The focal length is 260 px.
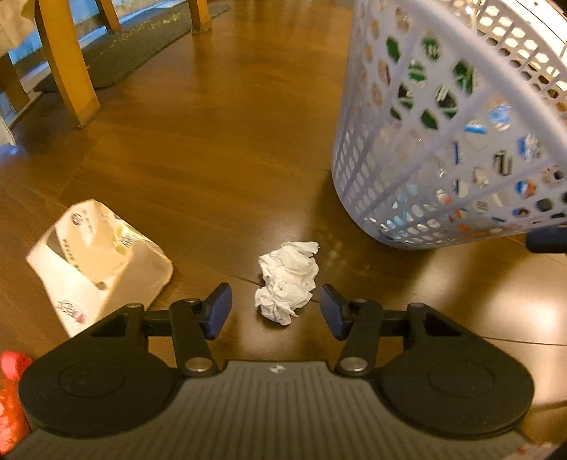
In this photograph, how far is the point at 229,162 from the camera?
278mm

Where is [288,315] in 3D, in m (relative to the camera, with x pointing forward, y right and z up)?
(0.186, 0.008, -0.066)

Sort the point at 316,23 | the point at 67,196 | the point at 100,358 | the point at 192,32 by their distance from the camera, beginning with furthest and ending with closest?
the point at 316,23
the point at 192,32
the point at 67,196
the point at 100,358

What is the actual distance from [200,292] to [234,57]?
0.420 metres

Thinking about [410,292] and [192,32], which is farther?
[192,32]

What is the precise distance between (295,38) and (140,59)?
1.108ft

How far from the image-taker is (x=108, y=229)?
205 millimetres

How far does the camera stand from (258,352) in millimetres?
187

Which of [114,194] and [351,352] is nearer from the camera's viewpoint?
[351,352]

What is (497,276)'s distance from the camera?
22.6 cm

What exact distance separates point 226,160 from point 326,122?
141mm

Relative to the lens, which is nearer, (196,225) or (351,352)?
(351,352)

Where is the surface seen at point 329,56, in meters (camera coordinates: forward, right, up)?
(0.438, 0.105, 0.336)

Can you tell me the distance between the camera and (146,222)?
23.7cm

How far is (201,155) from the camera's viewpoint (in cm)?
28.3

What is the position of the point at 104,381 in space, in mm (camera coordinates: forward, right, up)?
(45, -41, -37)

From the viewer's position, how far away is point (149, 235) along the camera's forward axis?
230 mm

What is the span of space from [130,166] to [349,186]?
0.794 feet

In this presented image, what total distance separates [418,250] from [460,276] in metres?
0.061

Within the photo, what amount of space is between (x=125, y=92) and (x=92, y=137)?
0.114 meters

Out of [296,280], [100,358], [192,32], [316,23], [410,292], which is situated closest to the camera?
[100,358]

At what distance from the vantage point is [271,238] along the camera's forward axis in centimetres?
23.6

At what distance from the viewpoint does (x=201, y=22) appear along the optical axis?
46.5 cm
